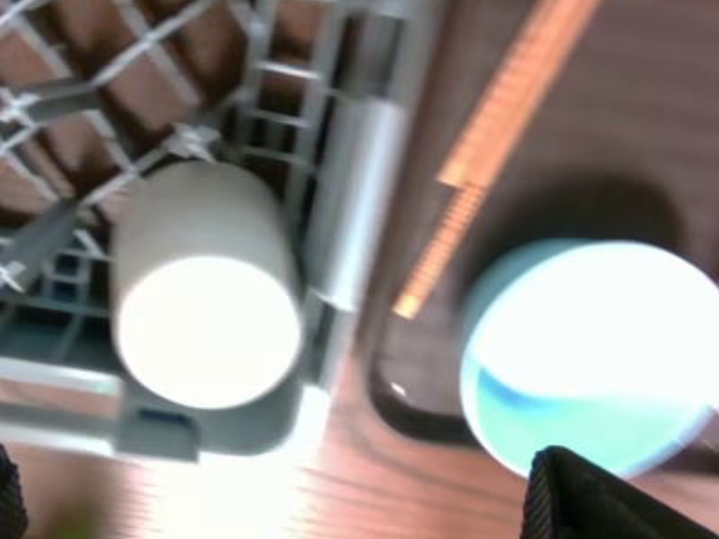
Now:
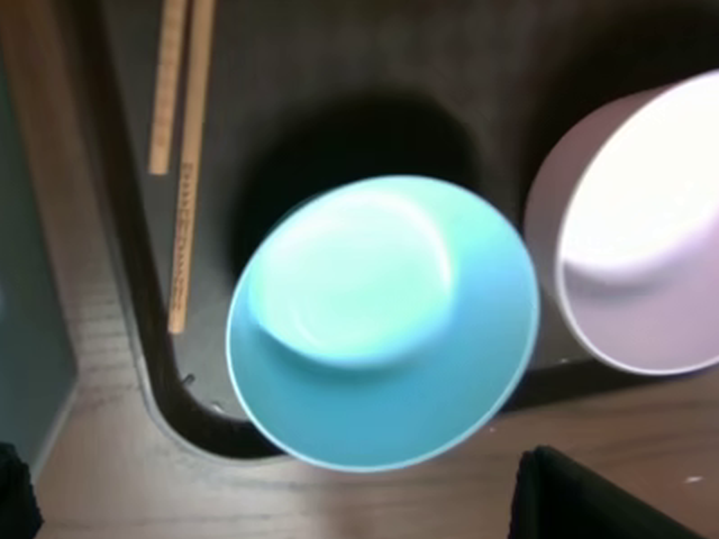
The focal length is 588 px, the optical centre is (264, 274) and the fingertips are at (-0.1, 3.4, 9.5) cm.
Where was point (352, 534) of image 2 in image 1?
[447, 531]
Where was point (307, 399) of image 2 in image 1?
[491, 408]
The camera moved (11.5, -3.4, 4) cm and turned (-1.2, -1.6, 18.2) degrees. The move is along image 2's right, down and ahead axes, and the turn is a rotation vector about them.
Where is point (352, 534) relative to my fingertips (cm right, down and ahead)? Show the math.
Match in image 1: (447, 531)
Lens distortion: small
Without the rotation = (447, 531) rotated by (1.2, 1.6, -18.2) degrees = (533, 447)
Disparity in x = 533 - 352 = 181 px
Pixels from centre = 533 - 264 = 269 px
Depth = (focal length * move right - pixels from centre * move ahead) / disparity = (588 * 11.5 - 269 * 4) / 181 = (6762 - 1076) / 181 = 5686 / 181 = 31.4 cm
Right of the camera = (x - centre x) * depth / focal length = (352 - 264) * 31.4 / 588 = 4.7 cm
Down from the camera = (y - centre y) * depth / focal length = (534 - 274) * 31.4 / 588 = 13.9 cm
Offset = (right, down, depth) - fingertips = (4.7, 13.9, 31.4) - (-0.1, 3.4, 9.5) = (4.8, 10.5, 21.9) cm
If I closed now, would that point be between the fingertips? no
